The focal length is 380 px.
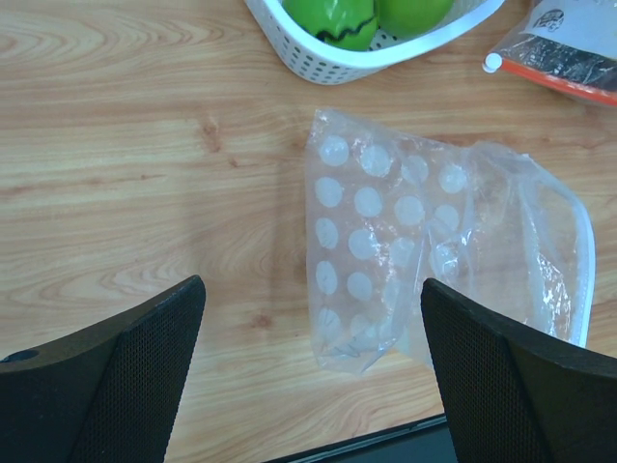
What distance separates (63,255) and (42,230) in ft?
0.082

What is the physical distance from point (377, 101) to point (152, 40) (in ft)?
0.707

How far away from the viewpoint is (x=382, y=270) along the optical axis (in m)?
0.356

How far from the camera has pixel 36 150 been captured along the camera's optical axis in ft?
0.995

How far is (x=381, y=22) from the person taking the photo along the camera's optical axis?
14.09 inches

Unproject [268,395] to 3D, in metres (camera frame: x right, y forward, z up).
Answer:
(-0.034, 0.320, -0.140)

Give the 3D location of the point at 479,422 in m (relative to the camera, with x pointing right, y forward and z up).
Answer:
(0.044, 0.095, -0.049)

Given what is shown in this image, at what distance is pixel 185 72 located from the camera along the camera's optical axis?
338 mm

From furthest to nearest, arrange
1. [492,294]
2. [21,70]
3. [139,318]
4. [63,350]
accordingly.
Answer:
[492,294], [21,70], [139,318], [63,350]

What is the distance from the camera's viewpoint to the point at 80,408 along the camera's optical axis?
0.071m

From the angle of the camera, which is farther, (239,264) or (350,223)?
(350,223)

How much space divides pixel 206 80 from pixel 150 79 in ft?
0.156

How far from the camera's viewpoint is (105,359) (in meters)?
0.079

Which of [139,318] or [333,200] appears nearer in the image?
[139,318]

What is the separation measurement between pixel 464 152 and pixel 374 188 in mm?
112

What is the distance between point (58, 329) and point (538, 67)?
48.2cm

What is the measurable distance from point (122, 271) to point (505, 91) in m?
0.430

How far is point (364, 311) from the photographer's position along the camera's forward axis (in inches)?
13.59

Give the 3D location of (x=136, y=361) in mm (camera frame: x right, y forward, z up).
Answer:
(-42, 92, -32)

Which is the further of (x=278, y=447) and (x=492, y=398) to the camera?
(x=278, y=447)

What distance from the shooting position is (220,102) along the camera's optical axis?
0.341 meters

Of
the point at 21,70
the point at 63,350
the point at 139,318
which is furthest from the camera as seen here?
the point at 21,70

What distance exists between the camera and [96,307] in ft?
0.980
